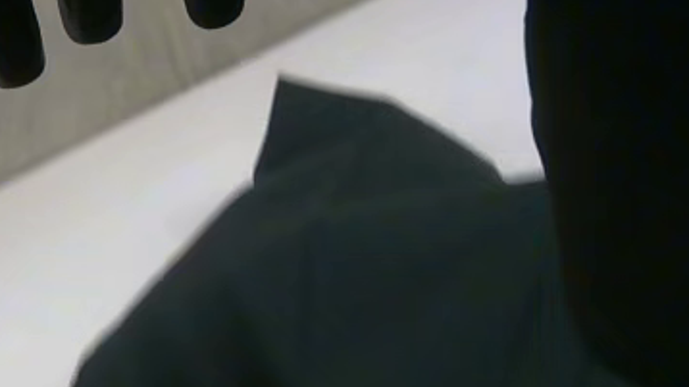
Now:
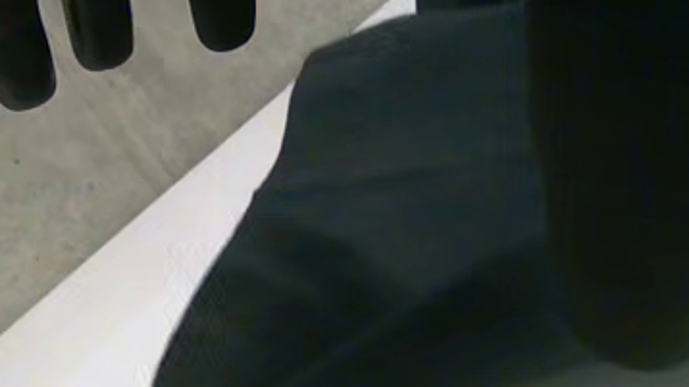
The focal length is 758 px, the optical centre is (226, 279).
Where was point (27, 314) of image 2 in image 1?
[65, 156]
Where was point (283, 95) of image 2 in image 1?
[299, 38]
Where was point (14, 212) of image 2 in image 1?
[73, 79]
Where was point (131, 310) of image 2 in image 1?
[137, 179]
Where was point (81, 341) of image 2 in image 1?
[98, 190]
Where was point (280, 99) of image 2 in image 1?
[295, 40]
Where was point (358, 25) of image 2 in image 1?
out of view
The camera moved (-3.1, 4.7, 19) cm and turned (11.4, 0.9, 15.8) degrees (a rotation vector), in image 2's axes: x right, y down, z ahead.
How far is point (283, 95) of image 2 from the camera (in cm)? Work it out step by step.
In image 1: (299, 38)
Lens distortion: small
Corrected for the turn = (299, 38) rotated by (-11.4, -0.9, -15.8) degrees = (239, 186)
Parallax in y = 186 - 95 = 91 px
Pixels from centre = 186 - 279 = -93 px
Depth = (focal length × move down - pixels from centre × move ahead) / parallax = (758 × 4.7 - (-93) × 19) / 91 = (3562.6 - (-1767)) / 91 = 5329.6 / 91 = 58.6 cm
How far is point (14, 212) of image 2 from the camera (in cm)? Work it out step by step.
In image 1: (73, 79)
Lens distortion: small
Corrected for the turn = (73, 79) rotated by (-11.4, -0.9, -15.8) degrees = (38, 281)
Parallax in y = 281 - 212 = 69 px
Pixels from centre = 281 - 279 = 2 px
Depth = (focal length × move down - pixels from centre × move ahead) / parallax = (758 × 4.7 - 2 × 19) / 69 = (3562.6 - 38) / 69 = 3524.6 / 69 = 51.1 cm
